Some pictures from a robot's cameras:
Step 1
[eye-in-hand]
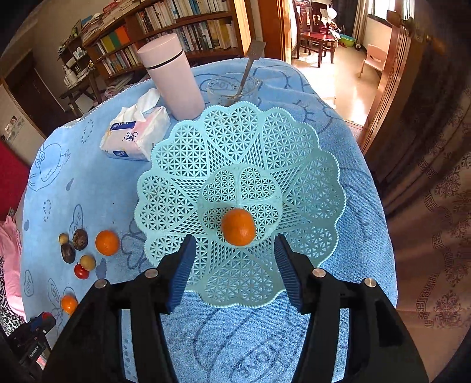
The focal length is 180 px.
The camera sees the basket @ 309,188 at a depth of 19.0 centimetres.
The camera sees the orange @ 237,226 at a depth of 17.4 centimetres.
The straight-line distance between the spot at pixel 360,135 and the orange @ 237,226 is 145.7 centimetres.
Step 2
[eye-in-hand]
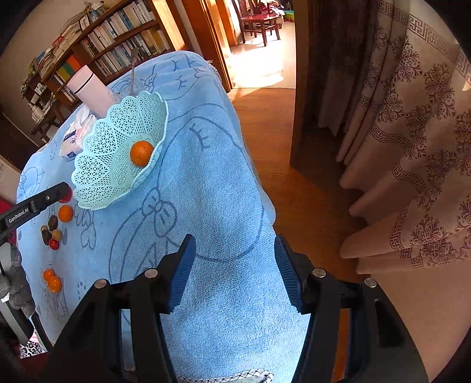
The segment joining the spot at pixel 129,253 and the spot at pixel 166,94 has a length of 30.3 centimetres.
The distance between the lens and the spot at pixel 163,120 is 24.1 centimetres.
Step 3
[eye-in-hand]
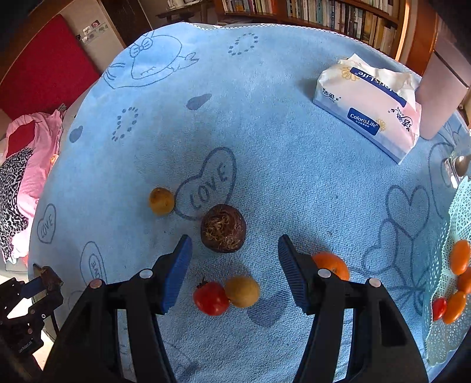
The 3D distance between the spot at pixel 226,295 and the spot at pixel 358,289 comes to 9.2 centimetres.
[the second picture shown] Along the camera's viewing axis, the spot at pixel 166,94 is 31.4 centimetres out.
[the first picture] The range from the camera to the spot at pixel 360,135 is 111.6 centimetres.
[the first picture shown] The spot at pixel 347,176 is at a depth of 19.1 centimetres.
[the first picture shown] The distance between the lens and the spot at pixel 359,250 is 15.1 centimetres.
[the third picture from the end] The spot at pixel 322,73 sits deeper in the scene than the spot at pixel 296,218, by 143.6 centimetres.
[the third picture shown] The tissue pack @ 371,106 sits 12.5 centimetres from the camera.
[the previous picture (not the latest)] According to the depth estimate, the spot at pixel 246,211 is 17.5 centimetres from the camera.
